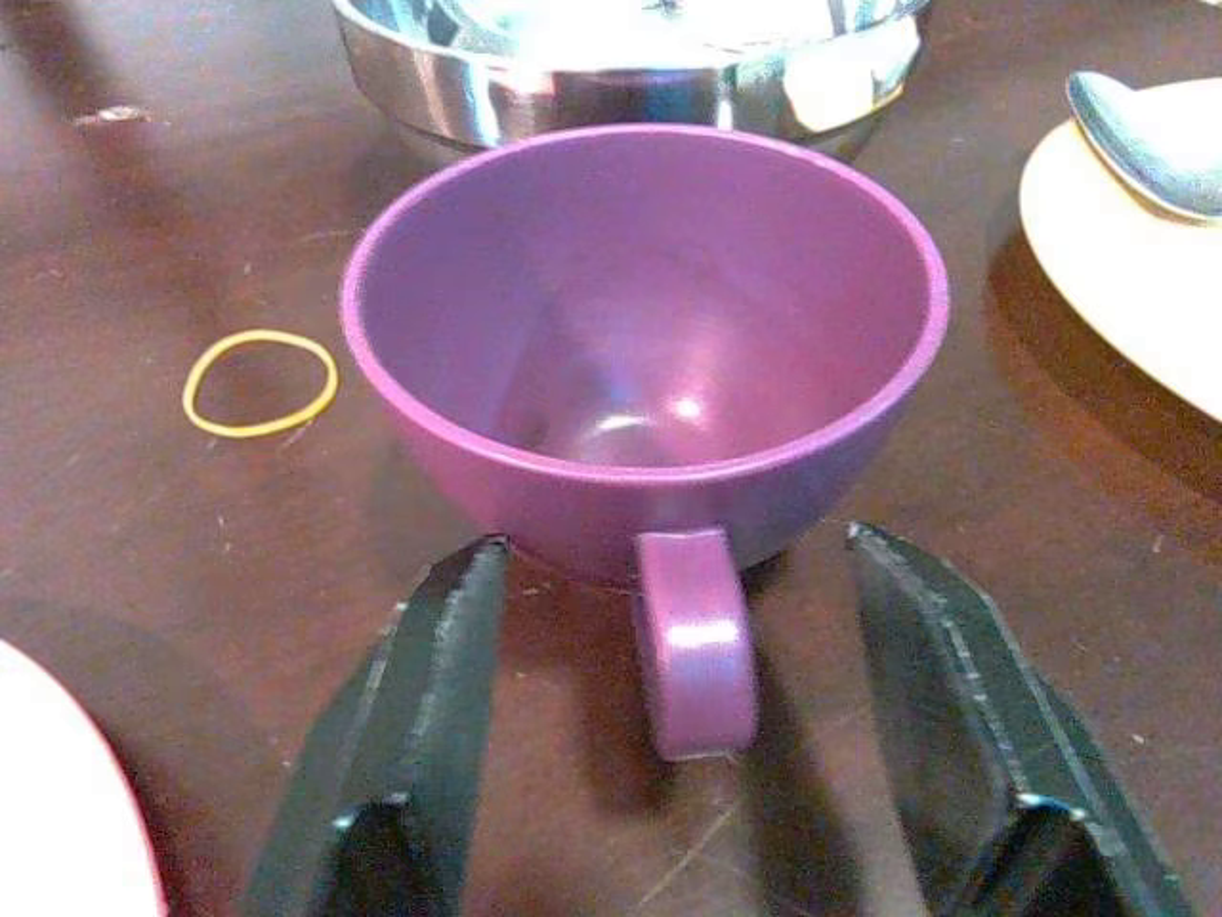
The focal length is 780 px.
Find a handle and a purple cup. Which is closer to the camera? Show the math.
Handle: at (692, 640), depth: about 9.9 cm
Purple cup: at (646, 363), depth: about 19.5 cm
Comparison: 9.9 < 19.5
Answer: handle
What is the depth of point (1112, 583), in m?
0.166
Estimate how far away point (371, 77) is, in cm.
22.5
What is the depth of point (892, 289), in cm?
14.4
